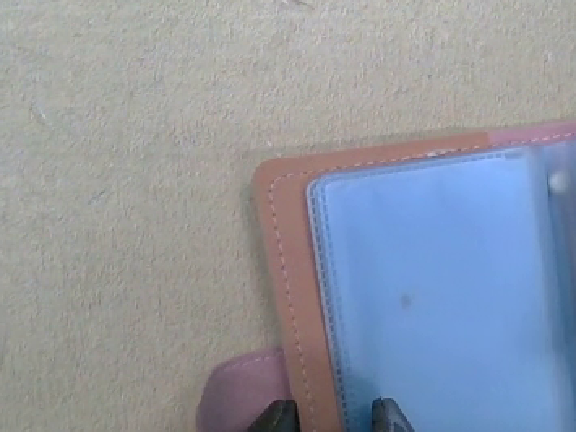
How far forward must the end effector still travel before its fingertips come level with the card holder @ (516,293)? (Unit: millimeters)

26 millimeters.

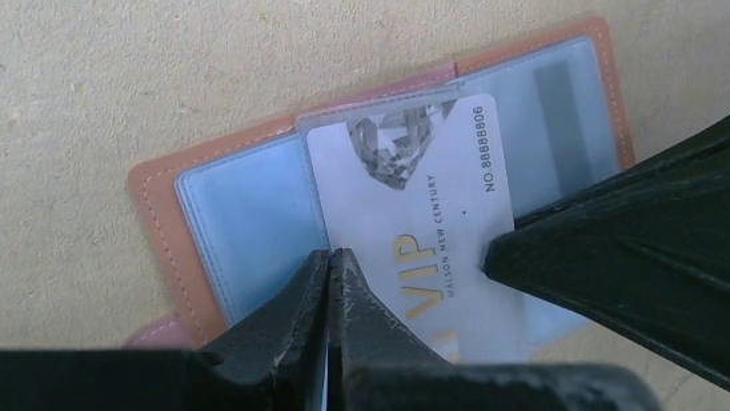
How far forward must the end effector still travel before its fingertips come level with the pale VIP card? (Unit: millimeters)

20 millimeters.

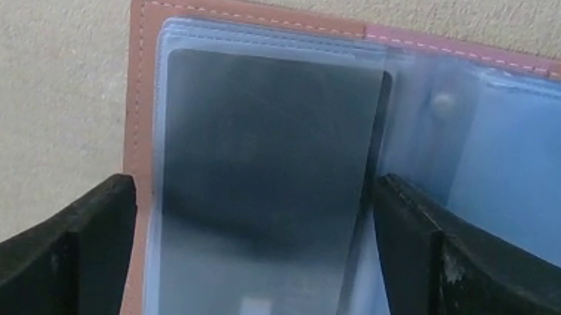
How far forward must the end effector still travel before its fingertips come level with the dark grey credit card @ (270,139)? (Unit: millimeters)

9 millimeters.

